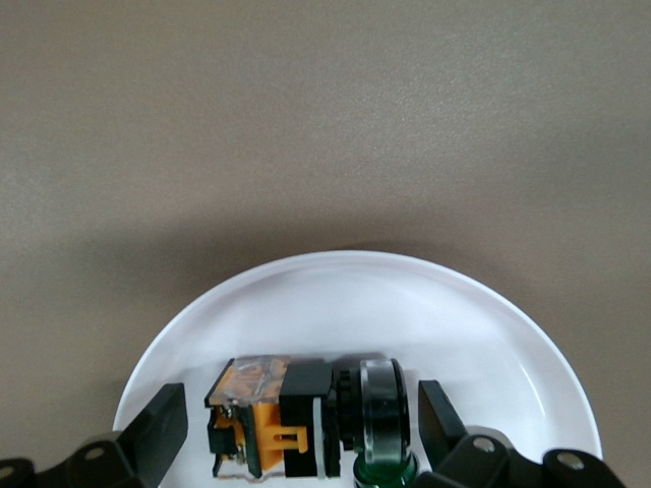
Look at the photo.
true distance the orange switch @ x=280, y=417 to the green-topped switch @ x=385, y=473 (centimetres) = 5.0
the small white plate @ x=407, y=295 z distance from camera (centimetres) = 14.7
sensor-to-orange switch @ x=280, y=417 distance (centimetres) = 12.9
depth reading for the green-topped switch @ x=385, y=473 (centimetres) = 14.6
